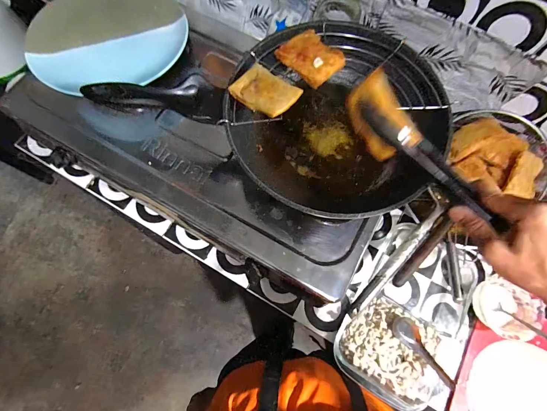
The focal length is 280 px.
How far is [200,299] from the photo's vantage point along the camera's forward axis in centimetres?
124.2

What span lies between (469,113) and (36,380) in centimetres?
165.1

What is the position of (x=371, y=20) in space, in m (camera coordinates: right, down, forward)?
(0.172, -0.323, 0.493)

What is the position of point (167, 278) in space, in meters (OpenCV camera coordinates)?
(-0.475, 0.322, 1.254)

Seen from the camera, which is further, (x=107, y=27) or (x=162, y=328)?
(x=162, y=328)

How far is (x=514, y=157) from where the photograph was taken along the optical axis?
49.4cm

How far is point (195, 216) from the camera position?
0.459 meters

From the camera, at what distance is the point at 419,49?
493 mm

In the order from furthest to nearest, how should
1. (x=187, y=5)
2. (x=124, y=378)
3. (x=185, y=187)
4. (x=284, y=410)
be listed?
(x=124, y=378) → (x=187, y=5) → (x=185, y=187) → (x=284, y=410)

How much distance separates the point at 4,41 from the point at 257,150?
3.058ft

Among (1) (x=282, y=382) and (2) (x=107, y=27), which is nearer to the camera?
(1) (x=282, y=382)

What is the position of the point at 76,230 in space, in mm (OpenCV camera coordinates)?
(-906, 113, 1292)

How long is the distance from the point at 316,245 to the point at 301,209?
0.399 feet

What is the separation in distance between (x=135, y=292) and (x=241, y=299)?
466 mm

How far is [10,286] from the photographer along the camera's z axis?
116.1 centimetres

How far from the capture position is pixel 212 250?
556 mm

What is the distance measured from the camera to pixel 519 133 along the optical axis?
52.3 cm

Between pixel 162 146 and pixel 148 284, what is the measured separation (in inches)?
37.37

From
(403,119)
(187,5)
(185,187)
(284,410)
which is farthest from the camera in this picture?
(187,5)

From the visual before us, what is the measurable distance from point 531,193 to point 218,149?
1.814 ft

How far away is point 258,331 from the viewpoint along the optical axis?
1174 mm

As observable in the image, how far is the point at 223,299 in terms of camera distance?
123.5 cm

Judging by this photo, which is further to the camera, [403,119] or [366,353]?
[366,353]
